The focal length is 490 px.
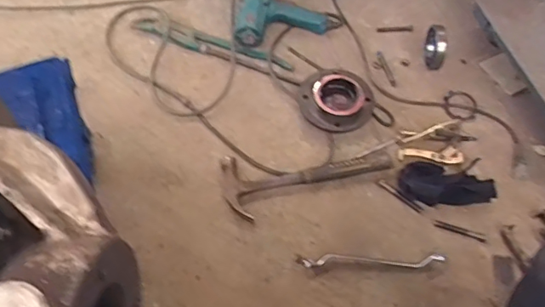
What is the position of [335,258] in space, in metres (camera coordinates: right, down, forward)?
(0.111, 0.183, 0.859)

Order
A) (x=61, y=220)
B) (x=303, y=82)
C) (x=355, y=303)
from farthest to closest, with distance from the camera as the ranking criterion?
(x=303, y=82) > (x=355, y=303) > (x=61, y=220)

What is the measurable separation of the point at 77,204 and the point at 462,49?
0.958 meters

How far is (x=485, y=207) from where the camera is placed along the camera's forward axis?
904 millimetres

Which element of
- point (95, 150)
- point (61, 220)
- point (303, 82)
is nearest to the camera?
point (61, 220)

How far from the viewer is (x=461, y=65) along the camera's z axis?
108.0cm

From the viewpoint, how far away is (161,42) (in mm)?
1089

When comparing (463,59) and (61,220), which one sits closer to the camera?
(61,220)

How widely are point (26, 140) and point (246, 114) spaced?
642 mm

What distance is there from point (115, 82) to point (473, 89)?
76.7 centimetres

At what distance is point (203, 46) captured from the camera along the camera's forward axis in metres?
1.085

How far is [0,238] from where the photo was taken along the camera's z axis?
45.2cm

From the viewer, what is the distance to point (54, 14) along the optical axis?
1140 millimetres

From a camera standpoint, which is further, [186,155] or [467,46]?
[467,46]

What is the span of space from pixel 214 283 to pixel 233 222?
11.1 centimetres

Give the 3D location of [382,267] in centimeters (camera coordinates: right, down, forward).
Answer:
(19.3, 20.0, 86.1)

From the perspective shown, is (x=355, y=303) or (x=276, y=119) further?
(x=276, y=119)

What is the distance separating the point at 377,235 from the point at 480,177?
250mm

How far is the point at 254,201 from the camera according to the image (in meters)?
0.912

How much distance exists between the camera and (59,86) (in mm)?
777

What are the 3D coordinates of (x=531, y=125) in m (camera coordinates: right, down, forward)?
(0.530, -0.057, 0.978)

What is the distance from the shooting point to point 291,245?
88.4 centimetres

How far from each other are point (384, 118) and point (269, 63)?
275 mm
